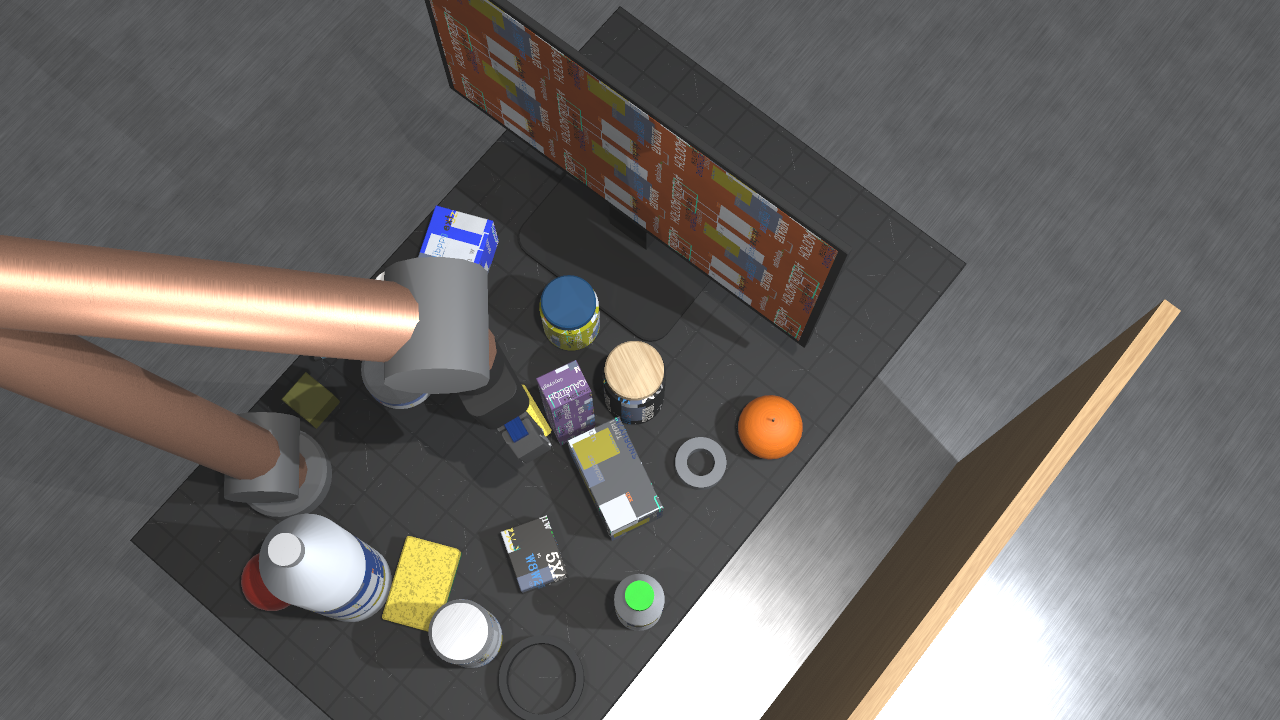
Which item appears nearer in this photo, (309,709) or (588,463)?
(588,463)

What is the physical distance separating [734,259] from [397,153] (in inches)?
47.24

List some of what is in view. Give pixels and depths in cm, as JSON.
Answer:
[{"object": "jar", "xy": [634, 382], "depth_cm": 146.4}]

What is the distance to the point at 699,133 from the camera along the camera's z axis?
1678 mm

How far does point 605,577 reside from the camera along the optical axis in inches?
60.62

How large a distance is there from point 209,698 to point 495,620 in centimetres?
94.4

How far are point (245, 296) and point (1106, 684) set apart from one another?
1.75 m

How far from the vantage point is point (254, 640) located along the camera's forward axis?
59.84 inches

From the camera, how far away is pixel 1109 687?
2220 millimetres

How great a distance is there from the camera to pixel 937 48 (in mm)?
2510

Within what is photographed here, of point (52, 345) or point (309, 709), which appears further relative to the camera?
point (309, 709)

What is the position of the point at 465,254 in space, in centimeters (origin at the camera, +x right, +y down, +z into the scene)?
(-20.0, -12.1, 156.2)

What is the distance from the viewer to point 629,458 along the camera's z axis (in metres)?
1.50

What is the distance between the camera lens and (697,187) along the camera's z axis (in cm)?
130.9

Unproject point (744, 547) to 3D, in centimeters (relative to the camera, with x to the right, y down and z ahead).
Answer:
(17.4, 31.3, 227.5)

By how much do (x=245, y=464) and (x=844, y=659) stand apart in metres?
0.78

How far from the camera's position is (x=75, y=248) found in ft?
2.88

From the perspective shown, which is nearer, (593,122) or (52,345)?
(52,345)
